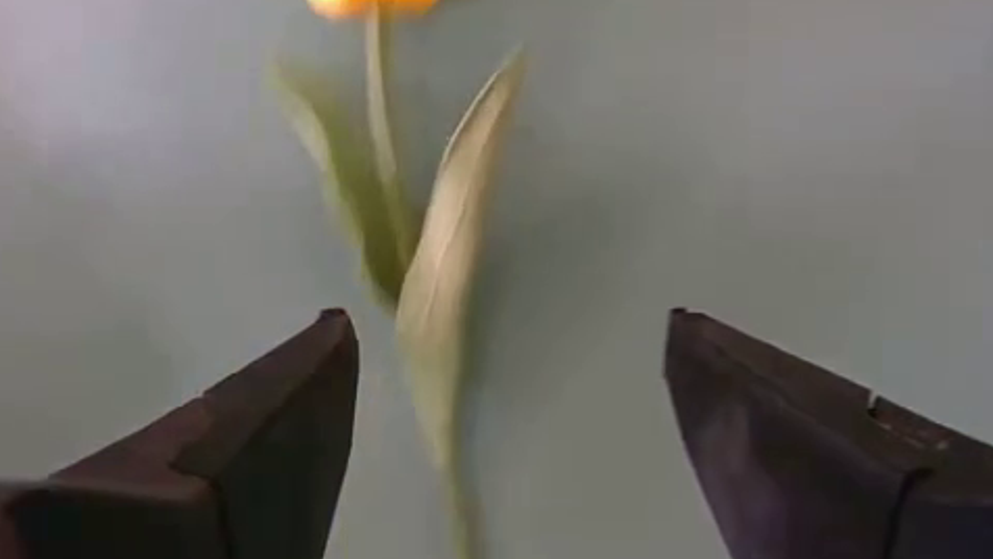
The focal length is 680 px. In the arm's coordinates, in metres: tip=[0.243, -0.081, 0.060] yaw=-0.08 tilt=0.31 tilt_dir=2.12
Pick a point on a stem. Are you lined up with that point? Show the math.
Stem: at (376, 23)
Spot straight below the gripper: (543, 269)
Offset right in the picture ~ -0.042 m
Offset up in the picture ~ 0.062 m
Picture right, in the arm's axes = (cos(yaw), sin(yaw)) = (cos(-0.08), sin(-0.08)) = (0.997, -0.080)
Picture up, in the arm's axes = (-sin(yaw), cos(yaw)) = (0.080, 0.997)
Move = offset right * picture right + offset up * picture up = -0.042 * (0.997, -0.080) + 0.062 * (0.080, 0.997) = (-0.037, 0.065) m
Goal = tip + move = (0.243, -0.081) + (-0.037, 0.065) = (0.206, -0.016) m
Length of the move = sqrt((-0.037)**2 + 0.065**2) = 0.075 m
Lined up (within 0.02 m)? 0.075 >= 0.02, so no
